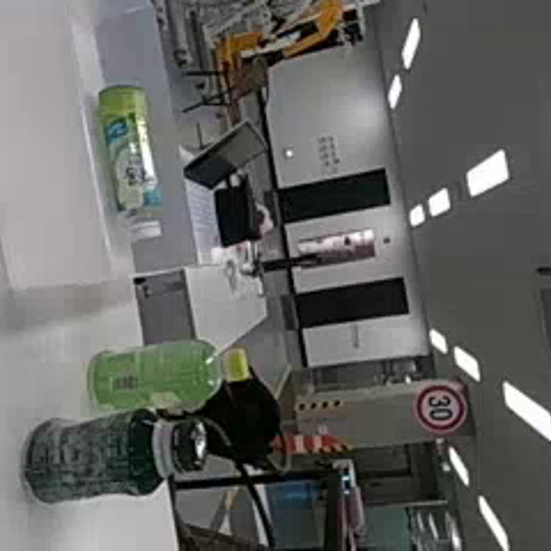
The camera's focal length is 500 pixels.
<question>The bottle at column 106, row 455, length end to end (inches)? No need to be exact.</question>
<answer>6 in.</answer>
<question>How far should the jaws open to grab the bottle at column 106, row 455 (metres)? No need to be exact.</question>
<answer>0.05 m.</answer>
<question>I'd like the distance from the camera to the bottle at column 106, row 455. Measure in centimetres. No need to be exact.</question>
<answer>37 cm.</answer>
